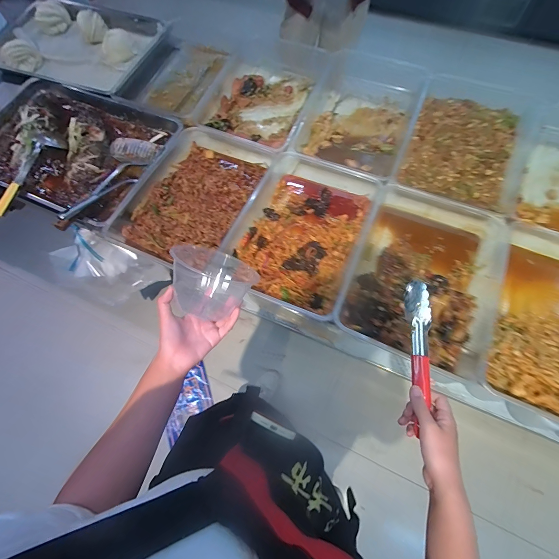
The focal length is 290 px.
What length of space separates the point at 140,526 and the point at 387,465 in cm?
132.8

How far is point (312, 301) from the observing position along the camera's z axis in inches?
25.96

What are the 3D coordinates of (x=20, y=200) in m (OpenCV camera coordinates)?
(-1.593, -0.484, 1.800)

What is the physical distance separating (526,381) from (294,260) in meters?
0.520

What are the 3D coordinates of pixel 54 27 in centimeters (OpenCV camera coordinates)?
(-95.9, -107.2, 124.7)

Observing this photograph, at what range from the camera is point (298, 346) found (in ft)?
4.747

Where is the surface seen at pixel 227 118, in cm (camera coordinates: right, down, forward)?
(-16.7, -51.5, 93.5)

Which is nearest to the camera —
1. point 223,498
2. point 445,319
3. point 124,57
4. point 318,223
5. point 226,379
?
point 223,498

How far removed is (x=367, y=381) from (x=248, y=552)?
1246 millimetres

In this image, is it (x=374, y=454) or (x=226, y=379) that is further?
(x=226, y=379)

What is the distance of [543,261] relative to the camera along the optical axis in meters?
0.718

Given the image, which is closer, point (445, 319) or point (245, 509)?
point (245, 509)

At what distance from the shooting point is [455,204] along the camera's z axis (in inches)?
30.42

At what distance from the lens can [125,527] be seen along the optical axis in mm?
180

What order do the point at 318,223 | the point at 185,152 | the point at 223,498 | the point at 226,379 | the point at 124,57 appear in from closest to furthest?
the point at 223,498, the point at 318,223, the point at 185,152, the point at 124,57, the point at 226,379

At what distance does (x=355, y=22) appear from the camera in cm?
140.3

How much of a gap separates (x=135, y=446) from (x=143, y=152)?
2.740ft

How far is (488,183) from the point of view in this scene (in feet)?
2.617

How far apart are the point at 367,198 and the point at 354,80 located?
0.487m

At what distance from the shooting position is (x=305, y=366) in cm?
144.6

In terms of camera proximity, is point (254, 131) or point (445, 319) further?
point (254, 131)

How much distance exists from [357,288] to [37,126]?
42.73 inches

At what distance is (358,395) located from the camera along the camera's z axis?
135.9cm
